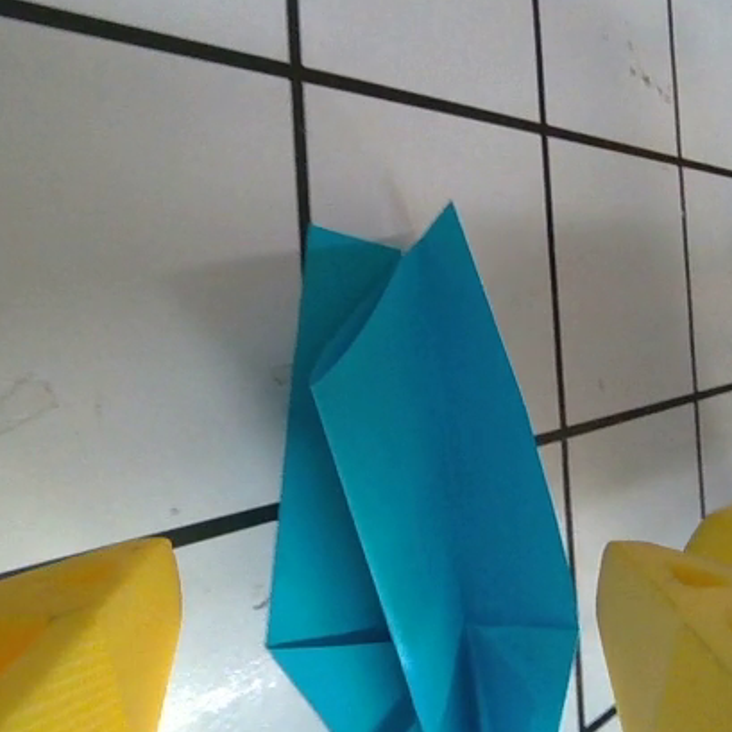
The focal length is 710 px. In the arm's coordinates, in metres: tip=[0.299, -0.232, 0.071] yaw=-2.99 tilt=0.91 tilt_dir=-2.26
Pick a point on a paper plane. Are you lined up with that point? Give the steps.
Paper plane: pixel (426, 546)
Where the gripper would land if it went straight down: (163, 511)
Gap right in the image ≈ 0.051 m
Gap up in the image ≈ -0.011 m
Image right, in the arm's axes = (cos(yaw), sin(yaw)) = (cos(-2.99), sin(-2.99)) = (-0.989, -0.151)
Image up, in the arm's axes = (-sin(yaw), cos(yaw)) = (0.151, -0.989)
Move = gap right × image right + gap up × image up = 0.051 × (-0.989, -0.151) + (-0.011) × (0.151, -0.989) = (-0.052, 0.003) m
New position = tip + move = (0.299, -0.232) + (-0.052, 0.003) = (0.247, -0.229) m
Length of the move = √((-0.052)² + 0.003²) = 0.052 m
Lined up (within 0.02 m)? 0.052 ≥ 0.02, so no
